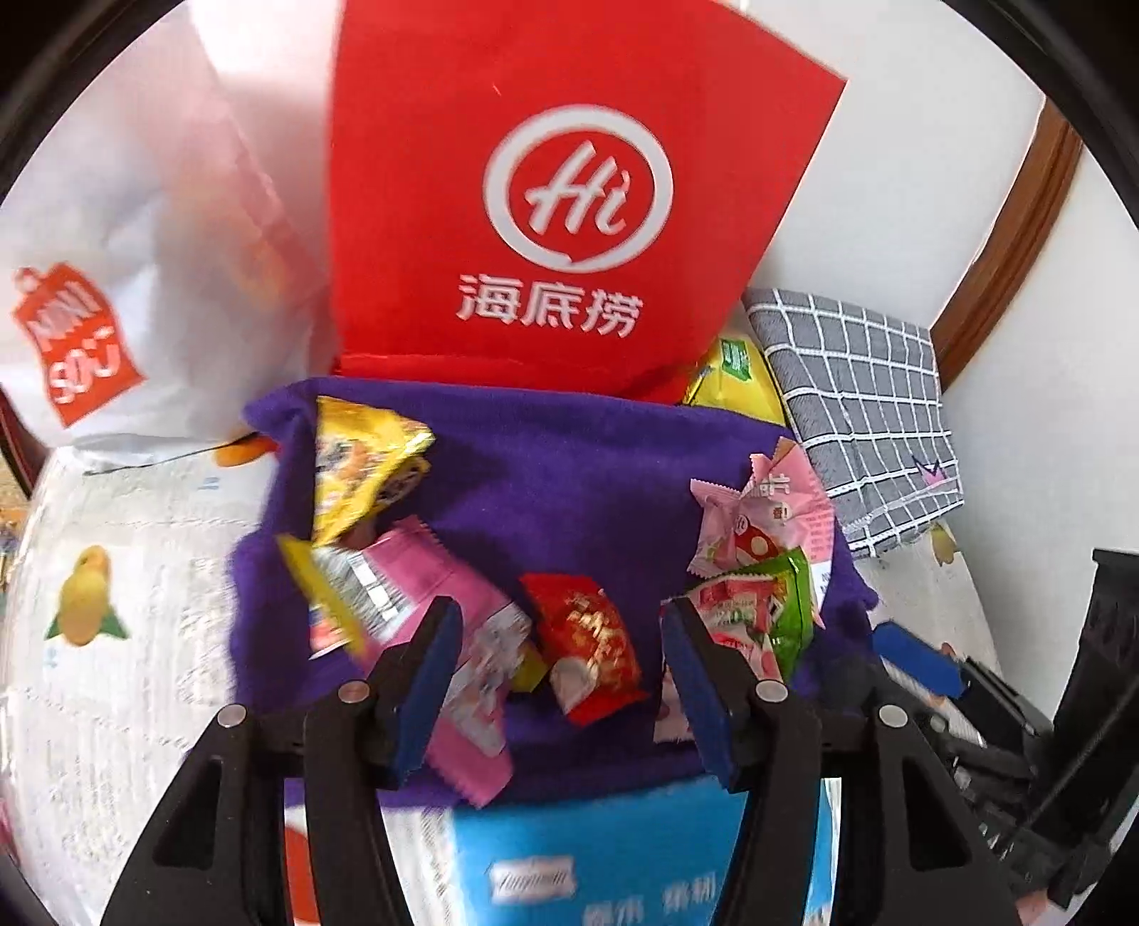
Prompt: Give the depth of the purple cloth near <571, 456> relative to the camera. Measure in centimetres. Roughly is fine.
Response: Its depth is about 26cm.

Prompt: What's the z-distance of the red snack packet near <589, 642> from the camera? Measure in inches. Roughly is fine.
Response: Around 7in.

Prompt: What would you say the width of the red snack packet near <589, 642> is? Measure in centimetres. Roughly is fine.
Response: roughly 4cm

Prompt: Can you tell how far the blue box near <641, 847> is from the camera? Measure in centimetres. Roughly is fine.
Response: It's 11cm away.

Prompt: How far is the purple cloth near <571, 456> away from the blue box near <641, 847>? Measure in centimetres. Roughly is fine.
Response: Around 21cm, point to point.

